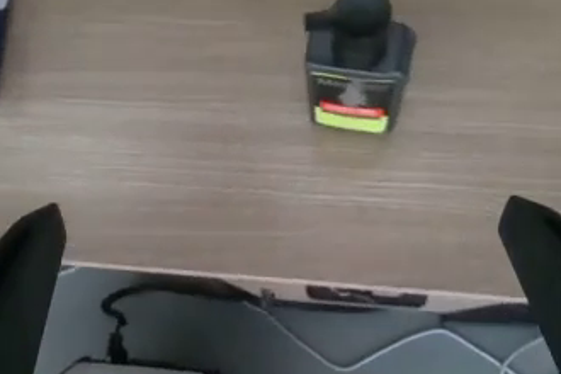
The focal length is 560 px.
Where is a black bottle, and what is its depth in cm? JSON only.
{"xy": [359, 60], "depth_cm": 30.8}
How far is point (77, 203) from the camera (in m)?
0.446
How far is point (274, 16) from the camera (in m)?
0.444
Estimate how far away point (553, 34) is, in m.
0.406
